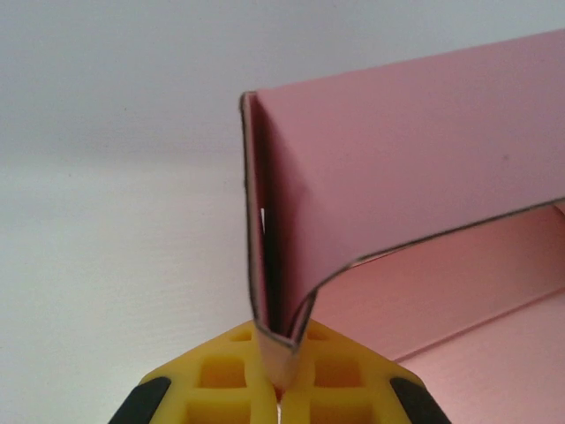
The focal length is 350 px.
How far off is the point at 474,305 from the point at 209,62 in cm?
22.6

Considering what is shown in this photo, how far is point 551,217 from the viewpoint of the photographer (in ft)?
0.527

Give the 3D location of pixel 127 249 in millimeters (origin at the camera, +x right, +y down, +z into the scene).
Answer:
(-101, 25, 228)

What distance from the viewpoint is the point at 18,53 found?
21.9 centimetres

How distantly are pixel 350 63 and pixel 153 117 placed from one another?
0.529 ft

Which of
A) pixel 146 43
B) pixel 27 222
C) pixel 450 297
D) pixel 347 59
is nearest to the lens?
pixel 450 297

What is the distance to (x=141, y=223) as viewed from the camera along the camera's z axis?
232 mm

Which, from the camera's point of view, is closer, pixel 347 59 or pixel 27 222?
pixel 27 222

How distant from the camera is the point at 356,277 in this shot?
13.7cm

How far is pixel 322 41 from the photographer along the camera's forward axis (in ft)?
0.905

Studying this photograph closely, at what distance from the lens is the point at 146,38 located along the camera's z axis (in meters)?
0.240

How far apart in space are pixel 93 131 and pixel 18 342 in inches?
5.46

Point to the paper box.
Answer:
[397, 168]

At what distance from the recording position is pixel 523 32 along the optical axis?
0.333 m

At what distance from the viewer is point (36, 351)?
21.0cm

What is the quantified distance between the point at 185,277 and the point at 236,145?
100 mm

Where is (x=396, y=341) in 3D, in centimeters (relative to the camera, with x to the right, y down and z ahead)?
(4.6, 5.0, 13.4)

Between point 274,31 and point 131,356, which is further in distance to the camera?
point 274,31
